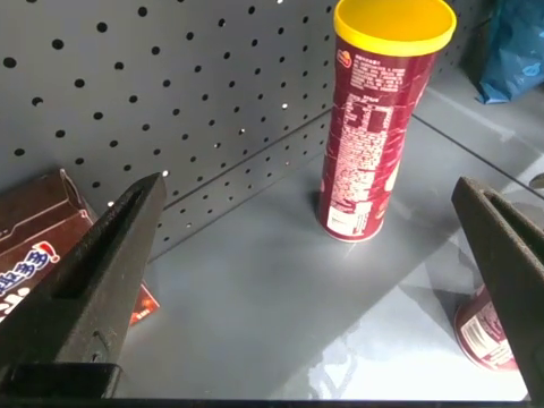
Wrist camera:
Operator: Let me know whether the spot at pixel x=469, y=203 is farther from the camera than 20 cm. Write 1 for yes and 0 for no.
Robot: 0
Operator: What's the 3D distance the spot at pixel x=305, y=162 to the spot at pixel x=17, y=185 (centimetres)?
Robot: 27.9
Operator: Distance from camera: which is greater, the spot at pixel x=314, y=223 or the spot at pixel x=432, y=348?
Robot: spot at pixel x=314, y=223
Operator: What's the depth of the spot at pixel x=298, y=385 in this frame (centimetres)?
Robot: 28.5
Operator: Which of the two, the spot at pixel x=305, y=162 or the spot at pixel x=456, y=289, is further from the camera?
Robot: spot at pixel x=305, y=162
